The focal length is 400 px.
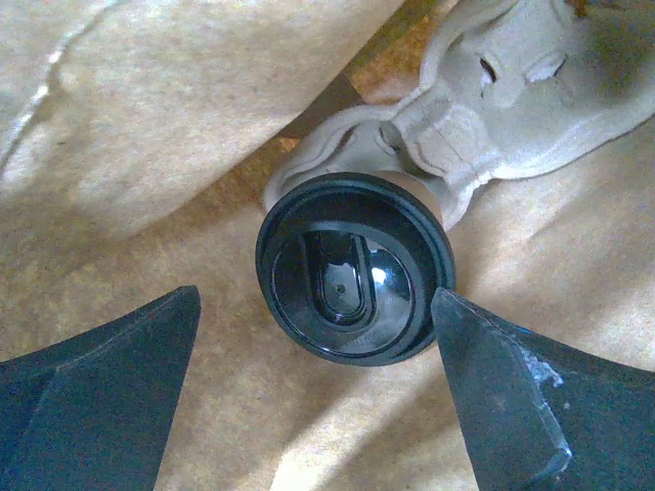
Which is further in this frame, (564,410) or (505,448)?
(505,448)

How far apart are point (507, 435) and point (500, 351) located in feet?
0.06

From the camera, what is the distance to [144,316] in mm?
110

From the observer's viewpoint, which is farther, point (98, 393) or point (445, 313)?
point (445, 313)

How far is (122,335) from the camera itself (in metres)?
0.10

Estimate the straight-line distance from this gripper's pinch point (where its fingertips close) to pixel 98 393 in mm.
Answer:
81

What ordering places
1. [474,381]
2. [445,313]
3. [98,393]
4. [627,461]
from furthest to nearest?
[445,313] > [474,381] > [98,393] > [627,461]

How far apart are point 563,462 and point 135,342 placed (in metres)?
0.10

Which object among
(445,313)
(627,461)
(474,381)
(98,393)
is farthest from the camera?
(445,313)

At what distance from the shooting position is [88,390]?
0.08 m

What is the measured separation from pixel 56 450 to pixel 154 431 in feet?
0.14

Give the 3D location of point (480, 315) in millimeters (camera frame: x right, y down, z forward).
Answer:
(45, 19, 113)

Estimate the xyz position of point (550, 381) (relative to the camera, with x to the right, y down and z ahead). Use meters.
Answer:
(0.044, 0.025, 0.076)

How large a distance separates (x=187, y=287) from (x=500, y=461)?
0.358ft

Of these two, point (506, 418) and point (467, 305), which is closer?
point (506, 418)

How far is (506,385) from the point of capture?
9.3 centimetres

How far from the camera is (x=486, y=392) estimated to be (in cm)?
10.4

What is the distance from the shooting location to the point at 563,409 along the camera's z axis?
0.234 feet

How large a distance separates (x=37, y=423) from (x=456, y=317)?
109 mm

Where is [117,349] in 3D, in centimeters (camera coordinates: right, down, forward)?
(-4.6, 2.3, 9.1)

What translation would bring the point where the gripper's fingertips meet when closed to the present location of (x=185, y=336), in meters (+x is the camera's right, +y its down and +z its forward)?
(-0.044, 0.012, -0.012)

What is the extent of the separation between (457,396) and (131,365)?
0.312 feet

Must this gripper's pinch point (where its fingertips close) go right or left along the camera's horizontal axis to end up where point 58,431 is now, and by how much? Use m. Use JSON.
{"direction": "left", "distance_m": 0.045}

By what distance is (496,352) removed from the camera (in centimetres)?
9.7

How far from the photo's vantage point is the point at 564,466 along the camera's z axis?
7.2 cm

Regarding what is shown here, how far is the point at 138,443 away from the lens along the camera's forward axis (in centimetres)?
10.2
